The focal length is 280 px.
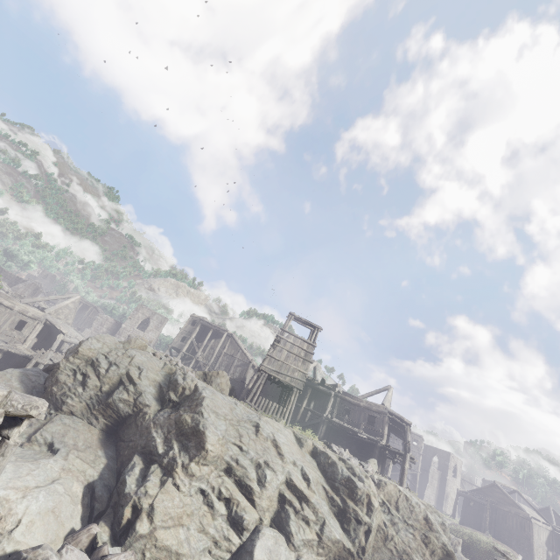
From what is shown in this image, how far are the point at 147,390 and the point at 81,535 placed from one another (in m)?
5.74

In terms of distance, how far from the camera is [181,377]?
49.0ft

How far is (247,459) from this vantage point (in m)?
12.4

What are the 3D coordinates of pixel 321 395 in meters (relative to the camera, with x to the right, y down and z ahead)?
(4.33, 12.07, 29.14)

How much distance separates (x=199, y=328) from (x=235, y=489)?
33.1 m

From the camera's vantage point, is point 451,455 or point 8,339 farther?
point 451,455

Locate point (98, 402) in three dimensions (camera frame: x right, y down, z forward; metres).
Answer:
(-8.69, 5.88, 13.40)

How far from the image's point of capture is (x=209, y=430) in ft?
38.5

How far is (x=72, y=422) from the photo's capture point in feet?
41.9

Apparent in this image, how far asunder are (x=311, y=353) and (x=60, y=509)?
1731 cm

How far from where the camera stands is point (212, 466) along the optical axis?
11.5 m

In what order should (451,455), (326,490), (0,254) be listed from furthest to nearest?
(0,254) → (451,455) → (326,490)

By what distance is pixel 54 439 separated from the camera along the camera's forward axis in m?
11.6

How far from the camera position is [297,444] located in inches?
611

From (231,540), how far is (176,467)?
10.7 feet

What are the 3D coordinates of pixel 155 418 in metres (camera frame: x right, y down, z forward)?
(-5.65, 6.29, 12.70)

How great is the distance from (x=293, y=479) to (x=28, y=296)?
52606 millimetres

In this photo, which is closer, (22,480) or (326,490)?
(22,480)

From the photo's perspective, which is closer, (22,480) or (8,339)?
(22,480)

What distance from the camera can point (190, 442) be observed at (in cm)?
1157

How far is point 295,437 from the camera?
15.9m

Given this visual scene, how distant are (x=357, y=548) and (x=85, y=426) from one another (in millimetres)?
13798

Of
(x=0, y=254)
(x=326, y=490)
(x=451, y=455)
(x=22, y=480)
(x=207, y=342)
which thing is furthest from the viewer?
(x=0, y=254)
